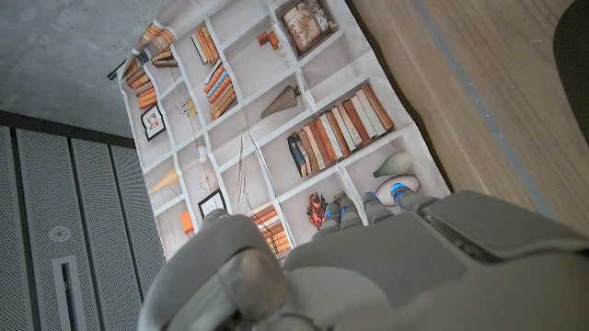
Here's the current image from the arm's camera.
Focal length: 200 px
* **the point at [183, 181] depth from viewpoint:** 0.687 m
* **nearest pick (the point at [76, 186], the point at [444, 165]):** The point at [444, 165]
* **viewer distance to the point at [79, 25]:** 0.811 m
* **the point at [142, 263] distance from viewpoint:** 1.218 m
